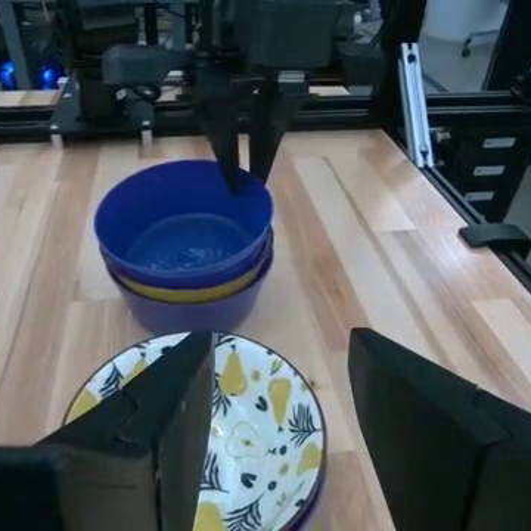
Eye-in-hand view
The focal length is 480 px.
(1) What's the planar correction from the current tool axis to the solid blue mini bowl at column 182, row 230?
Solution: Left: 5.6 centimeters, down: 3.9 centimeters.
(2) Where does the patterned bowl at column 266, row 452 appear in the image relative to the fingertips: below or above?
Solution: Below.
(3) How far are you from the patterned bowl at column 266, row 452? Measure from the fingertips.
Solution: Approximately 15.8 centimeters.
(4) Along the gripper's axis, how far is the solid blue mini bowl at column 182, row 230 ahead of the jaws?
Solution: Approximately 25.0 centimeters.
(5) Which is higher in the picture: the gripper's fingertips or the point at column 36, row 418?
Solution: The gripper's fingertips.
